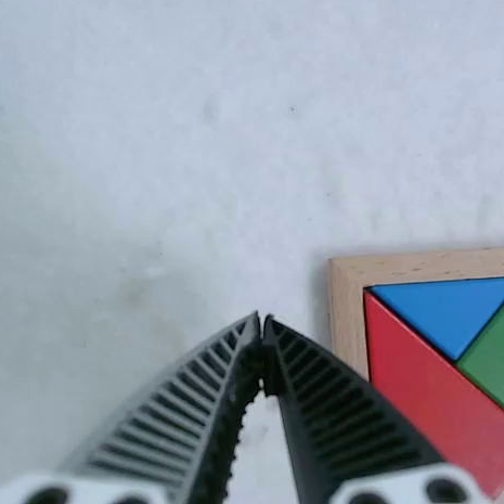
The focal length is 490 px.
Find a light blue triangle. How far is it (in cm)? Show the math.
Location: (451, 311)
Edges: (445, 282), (450, 357)
Apparent size = sqrt((450 - 445)^2 + (357 - 282)^2) = 75 px
Actual size ≈ 2.3 cm
Distance = focal length * actual size / apparent size = 490 * 2.3 / 75 = 15.0 cm
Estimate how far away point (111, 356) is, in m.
0.15
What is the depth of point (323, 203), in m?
0.16
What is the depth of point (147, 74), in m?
0.17
